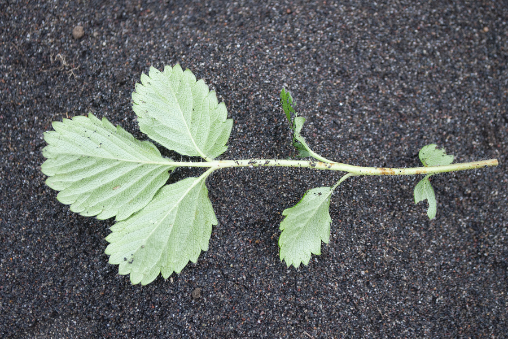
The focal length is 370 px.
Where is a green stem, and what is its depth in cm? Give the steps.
Location: (336, 165)
Opposite edges: (162, 163), (494, 165)
Size in the image = √((494 - 162)² + (165 - 163)²) = 332 px
Real size ≈ 16.4 cm
Distance from the camera = focal length × real size / size in the image = 370 × 16.4 / 332 = 18.3 cm
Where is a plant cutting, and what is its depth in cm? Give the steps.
Location: (184, 203)
Opposite edges: (42, 169), (495, 163)
Size in the image = √((495 - 42)² + (169 - 163)²) = 453 px
Real size ≈ 21.3 cm
Distance from the camera = focal length × real size / size in the image = 370 × 21.3 / 453 = 17.4 cm
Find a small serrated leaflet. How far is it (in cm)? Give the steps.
Location: (305, 227)
Opposite edges: (288, 266), (323, 187)
Size in the image = √((323 - 288)² + (266 - 187)²) = 86 px
Real size ≈ 4.2 cm
Distance from the camera = focal length × real size / size in the image = 370 × 4.2 / 86 = 18.1 cm
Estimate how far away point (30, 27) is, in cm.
19.3
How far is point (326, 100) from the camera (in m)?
0.196
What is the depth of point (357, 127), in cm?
19.7
